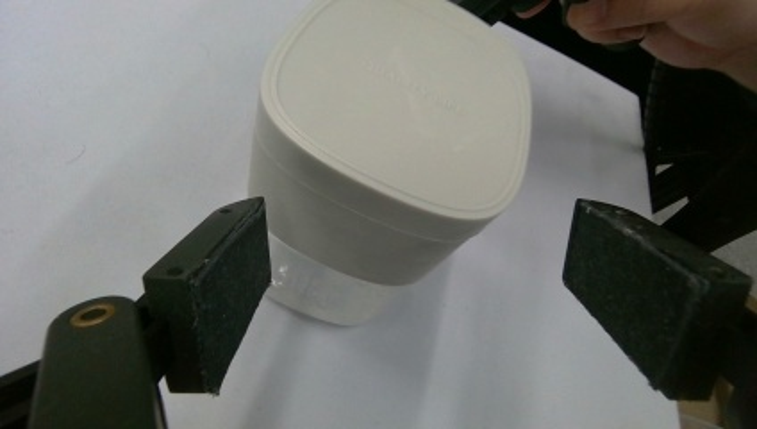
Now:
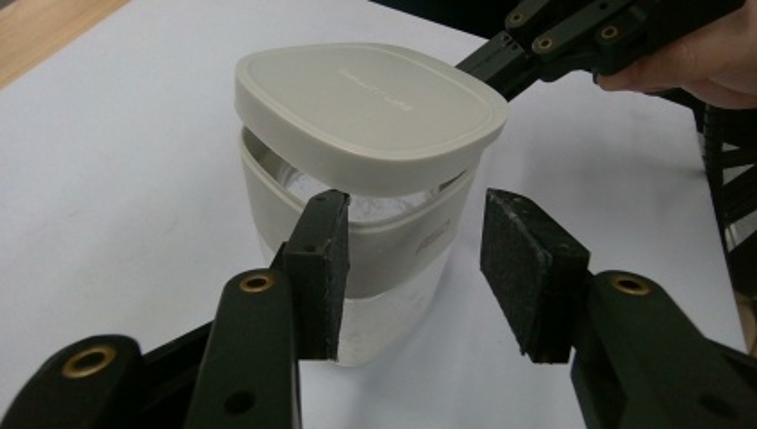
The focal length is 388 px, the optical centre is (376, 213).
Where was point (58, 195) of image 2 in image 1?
out of view
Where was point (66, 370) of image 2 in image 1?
on the gripper
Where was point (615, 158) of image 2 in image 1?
[566, 125]
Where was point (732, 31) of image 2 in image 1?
out of view
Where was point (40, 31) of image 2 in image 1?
out of view
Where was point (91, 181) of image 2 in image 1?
out of view
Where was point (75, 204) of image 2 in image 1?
out of view
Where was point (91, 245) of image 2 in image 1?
out of view
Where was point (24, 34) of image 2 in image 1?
out of view
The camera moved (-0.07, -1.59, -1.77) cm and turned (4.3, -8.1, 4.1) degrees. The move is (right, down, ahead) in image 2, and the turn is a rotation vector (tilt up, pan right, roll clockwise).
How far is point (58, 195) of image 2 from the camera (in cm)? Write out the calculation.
Match in image 1: out of view, so can't triangulate
Depth by eye ≈ 22.0 cm
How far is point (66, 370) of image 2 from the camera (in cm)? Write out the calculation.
Match in image 1: it moves with the camera, so can't triangulate
Depth by eye ≈ 5.4 cm
